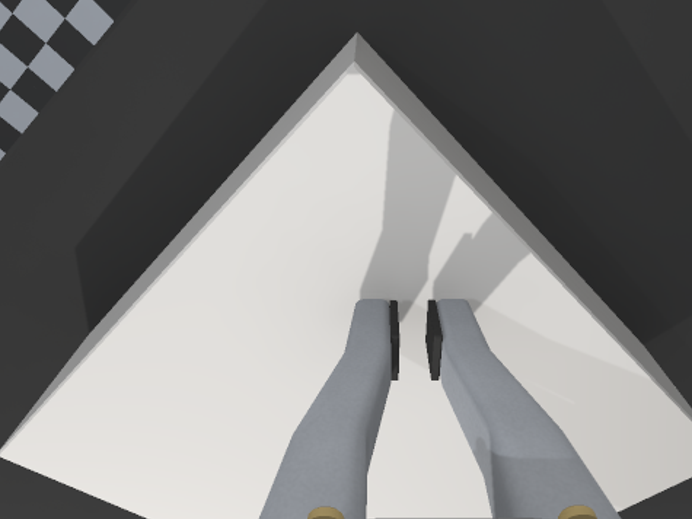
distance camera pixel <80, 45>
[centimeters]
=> 75.6
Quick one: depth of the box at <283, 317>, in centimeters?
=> 13.8
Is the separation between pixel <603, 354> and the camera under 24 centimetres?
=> yes
